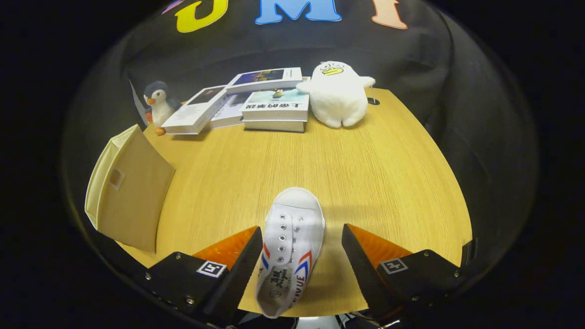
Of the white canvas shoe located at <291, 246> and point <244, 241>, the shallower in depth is point <244, 241>.
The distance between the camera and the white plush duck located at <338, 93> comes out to 32.0 centimetres.
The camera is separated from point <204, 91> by 52.1 centimetres.
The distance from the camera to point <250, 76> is 46.6 centimetres.
